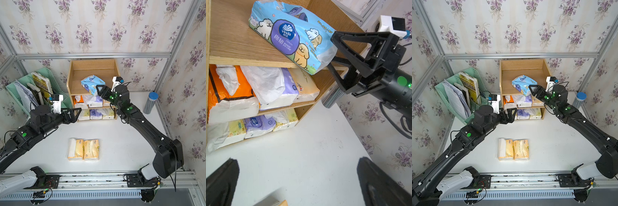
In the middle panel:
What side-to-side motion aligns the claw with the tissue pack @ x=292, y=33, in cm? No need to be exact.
Left by 1 cm
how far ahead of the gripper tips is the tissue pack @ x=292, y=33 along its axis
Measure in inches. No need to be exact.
Around 6 in
